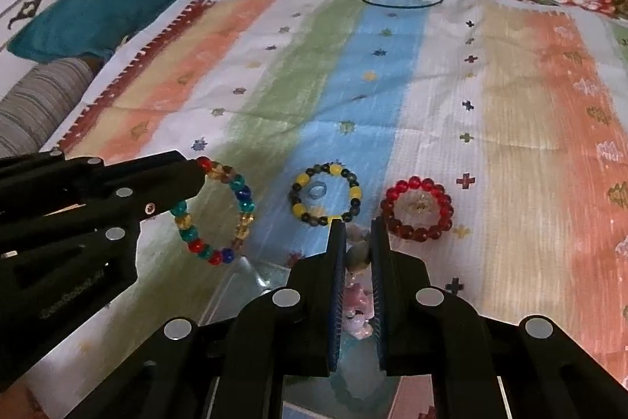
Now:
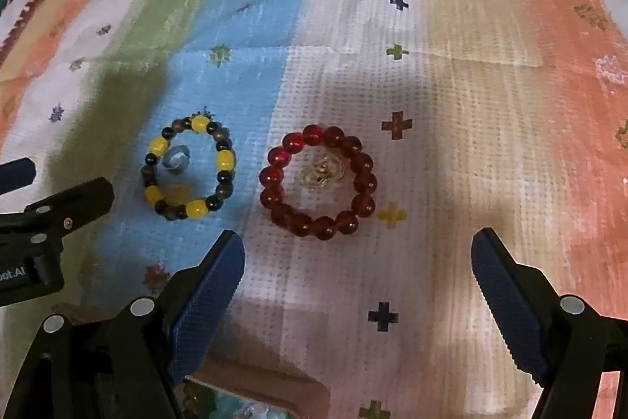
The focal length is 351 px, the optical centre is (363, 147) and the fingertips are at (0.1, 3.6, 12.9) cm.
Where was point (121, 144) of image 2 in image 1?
[268, 175]
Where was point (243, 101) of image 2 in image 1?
[365, 159]
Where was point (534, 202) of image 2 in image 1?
[548, 231]
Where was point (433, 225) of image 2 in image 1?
[485, 239]
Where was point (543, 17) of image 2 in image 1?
[563, 118]
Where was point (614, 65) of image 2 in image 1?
[611, 148]
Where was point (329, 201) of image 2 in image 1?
[423, 221]
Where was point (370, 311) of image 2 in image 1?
[447, 284]
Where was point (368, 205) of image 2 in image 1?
[448, 224]
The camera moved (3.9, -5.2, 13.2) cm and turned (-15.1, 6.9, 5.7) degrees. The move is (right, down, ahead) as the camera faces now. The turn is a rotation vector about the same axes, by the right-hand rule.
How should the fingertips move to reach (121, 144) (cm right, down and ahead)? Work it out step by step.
In image 1: (268, 175)
Lens distortion: too large to triangulate
Estimated depth ~ 22.9 cm
Right of the camera ~ -19.1 cm
Down from the camera ~ -0.2 cm
From the fingertips = (right, down, depth) - fingertips = (-19.1, -0.2, 22.9) - (0.1, 3.6, 12.9) = (-19.2, -3.8, 10.0) cm
If I closed now, would that point be between the fingertips? no
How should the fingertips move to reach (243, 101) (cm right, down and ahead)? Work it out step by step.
In image 1: (365, 159)
Lens distortion: too large to triangulate
Estimated depth ~ 23.9 cm
Right of the camera ~ -8.6 cm
Down from the camera ~ -3.3 cm
From the fingertips = (right, down, depth) - fingertips = (-8.6, -3.3, 23.9) - (0.1, 3.6, 12.9) = (-8.7, -6.9, 11.0) cm
If I closed now, would that point be between the fingertips? no
